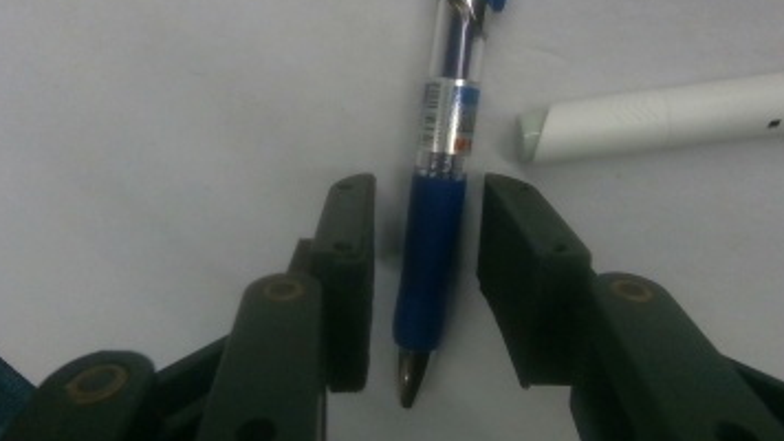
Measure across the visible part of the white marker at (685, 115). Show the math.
True span: about 1.2 cm
Opposite edges: (682, 87), (689, 144)
Span in the image = sqrt((689 - 682)^2 + (144 - 87)^2) = 57 px
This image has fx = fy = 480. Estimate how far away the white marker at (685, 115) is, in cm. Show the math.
Depth = focal length * true span / span in the image = 480 * 1.2 / 57 = 10.1 cm
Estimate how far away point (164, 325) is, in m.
0.129
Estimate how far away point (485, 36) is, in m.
0.106
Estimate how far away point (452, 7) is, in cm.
10.3
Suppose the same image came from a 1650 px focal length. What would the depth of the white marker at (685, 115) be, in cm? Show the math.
Depth = focal length * true span / span in the image = 1650 * 1.2 / 57 = 34.7 cm
